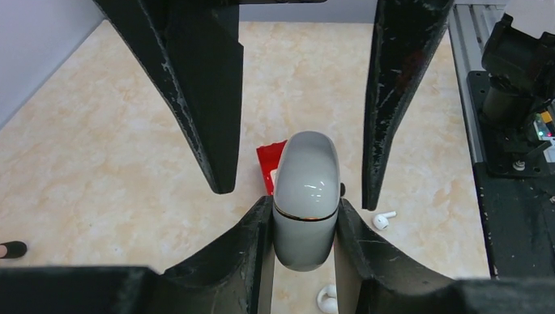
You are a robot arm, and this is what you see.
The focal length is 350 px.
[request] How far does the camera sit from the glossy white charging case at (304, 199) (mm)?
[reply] Close to 110 mm.
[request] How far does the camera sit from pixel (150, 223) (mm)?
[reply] Close to 433 mm.
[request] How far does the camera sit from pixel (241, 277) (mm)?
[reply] Close to 72 mm.
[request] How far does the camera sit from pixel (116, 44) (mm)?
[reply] Close to 712 mm.
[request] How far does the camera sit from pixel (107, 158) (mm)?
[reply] Close to 513 mm.
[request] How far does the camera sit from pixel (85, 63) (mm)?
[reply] Close to 682 mm.
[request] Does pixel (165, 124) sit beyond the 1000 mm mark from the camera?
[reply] no
